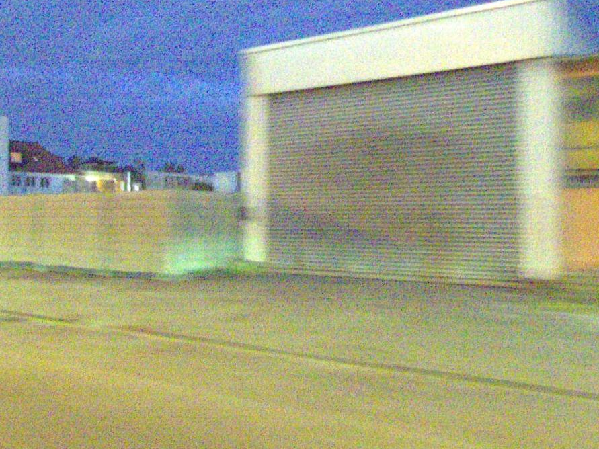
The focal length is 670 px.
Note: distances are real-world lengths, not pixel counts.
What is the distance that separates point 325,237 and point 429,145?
10.2ft

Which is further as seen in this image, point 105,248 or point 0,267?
point 0,267

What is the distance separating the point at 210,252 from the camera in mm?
16184

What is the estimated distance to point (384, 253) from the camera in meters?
15.6

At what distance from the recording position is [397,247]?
50.8 ft

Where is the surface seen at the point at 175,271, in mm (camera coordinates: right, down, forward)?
(-2822, 1041, 15049)

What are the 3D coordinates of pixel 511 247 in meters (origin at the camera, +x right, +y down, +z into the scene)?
(4.07, 0.41, 14.40)

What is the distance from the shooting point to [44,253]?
56.1 ft

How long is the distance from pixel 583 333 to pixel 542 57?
6.39 meters

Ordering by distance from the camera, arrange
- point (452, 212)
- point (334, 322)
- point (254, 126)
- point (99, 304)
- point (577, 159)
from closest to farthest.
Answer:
point (334, 322), point (99, 304), point (577, 159), point (452, 212), point (254, 126)

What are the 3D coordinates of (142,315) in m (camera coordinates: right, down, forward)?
(-2.65, 1.51, 11.13)

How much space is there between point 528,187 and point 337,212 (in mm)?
3993

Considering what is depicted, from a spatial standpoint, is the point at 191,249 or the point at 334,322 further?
the point at 191,249

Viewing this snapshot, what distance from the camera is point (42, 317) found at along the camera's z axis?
36.3ft

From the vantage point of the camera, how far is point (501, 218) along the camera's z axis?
14.5 metres

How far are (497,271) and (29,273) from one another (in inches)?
500

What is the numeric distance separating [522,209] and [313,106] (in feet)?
16.7

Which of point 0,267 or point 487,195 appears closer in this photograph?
point 487,195

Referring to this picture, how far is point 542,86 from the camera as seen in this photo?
1411 centimetres

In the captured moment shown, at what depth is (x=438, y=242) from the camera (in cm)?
1502

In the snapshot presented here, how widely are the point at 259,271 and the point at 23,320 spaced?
23.7ft

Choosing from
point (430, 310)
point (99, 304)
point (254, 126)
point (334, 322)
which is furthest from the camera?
point (254, 126)

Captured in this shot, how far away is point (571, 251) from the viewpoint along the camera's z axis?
13894mm
